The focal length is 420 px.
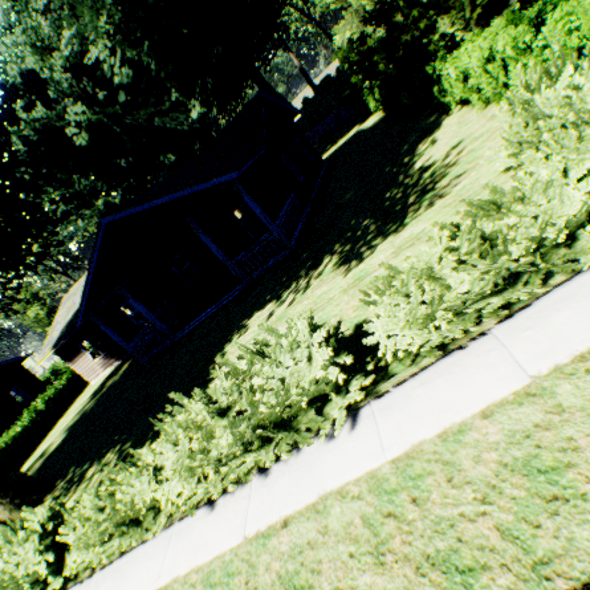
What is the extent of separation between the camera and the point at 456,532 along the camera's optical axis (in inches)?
140

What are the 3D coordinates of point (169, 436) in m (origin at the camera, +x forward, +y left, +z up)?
(6.61, 2.06, -2.33)

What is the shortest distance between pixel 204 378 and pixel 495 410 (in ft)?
30.5

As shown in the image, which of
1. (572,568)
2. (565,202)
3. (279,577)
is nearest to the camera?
(572,568)

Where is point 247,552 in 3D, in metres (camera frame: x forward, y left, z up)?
(5.06, 0.61, -3.28)

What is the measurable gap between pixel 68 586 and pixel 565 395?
30.2 ft

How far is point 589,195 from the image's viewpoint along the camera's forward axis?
5238 millimetres

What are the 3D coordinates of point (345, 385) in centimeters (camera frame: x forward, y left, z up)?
(623, -73, -137)

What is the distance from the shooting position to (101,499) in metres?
7.65

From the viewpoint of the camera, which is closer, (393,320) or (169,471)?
(393,320)

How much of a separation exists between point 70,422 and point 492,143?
24.4 m

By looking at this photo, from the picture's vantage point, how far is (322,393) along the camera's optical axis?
606 cm

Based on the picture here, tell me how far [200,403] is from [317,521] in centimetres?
286

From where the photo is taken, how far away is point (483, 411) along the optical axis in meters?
4.41

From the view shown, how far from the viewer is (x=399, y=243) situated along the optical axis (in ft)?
32.6

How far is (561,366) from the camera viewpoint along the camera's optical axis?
13.9 feet

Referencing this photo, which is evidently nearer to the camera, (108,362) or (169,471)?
(169,471)

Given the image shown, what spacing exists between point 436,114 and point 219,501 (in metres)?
16.8

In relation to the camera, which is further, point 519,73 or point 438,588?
point 519,73

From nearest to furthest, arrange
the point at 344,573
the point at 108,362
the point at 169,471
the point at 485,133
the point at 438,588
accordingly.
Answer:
the point at 438,588 < the point at 344,573 < the point at 169,471 < the point at 485,133 < the point at 108,362

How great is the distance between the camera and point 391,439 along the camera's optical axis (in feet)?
16.3

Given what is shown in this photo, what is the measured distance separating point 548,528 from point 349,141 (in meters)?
31.2

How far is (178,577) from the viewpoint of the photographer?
219 inches
